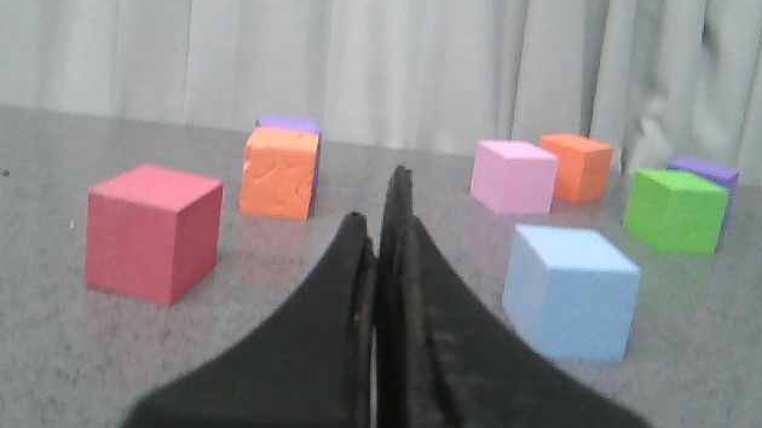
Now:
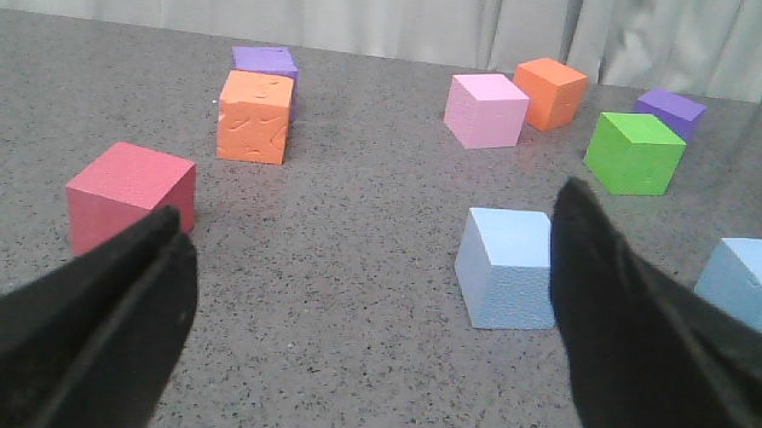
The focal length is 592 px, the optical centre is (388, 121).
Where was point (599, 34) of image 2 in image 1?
[616, 119]
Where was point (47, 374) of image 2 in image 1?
on the gripper
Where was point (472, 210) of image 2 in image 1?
[518, 230]
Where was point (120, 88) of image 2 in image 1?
[141, 163]
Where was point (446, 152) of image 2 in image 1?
[477, 216]
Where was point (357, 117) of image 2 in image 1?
[381, 188]
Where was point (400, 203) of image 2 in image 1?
hidden
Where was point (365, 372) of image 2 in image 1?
hidden
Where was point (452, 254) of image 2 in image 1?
[498, 293]
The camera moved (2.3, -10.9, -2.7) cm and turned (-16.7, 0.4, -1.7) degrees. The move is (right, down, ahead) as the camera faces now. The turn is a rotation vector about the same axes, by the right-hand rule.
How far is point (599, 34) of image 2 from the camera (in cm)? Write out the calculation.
Same point in image 1: (616, 119)
Lens distortion: small
With the camera's turn undone = (616, 119) rotated by (16.7, -0.4, 1.7) degrees = (624, -51)
Parallax in y = -51 − 34 = -85 px
Pixels from centre = -51 − 121 = -172 px
Depth = (focal length × move down − pixels from centre × move ahead) / parallax = (592 × (-10.9) − (-172) × (-2.7)) / (-85) = (-6452.8 − 464.4) / (-85) = -6917.2 / (-85) = 81.4 cm
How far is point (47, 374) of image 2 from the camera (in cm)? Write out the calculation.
Same point in image 1: it moves with the camera, so can't triangulate
Depth ≈ 6.7 cm
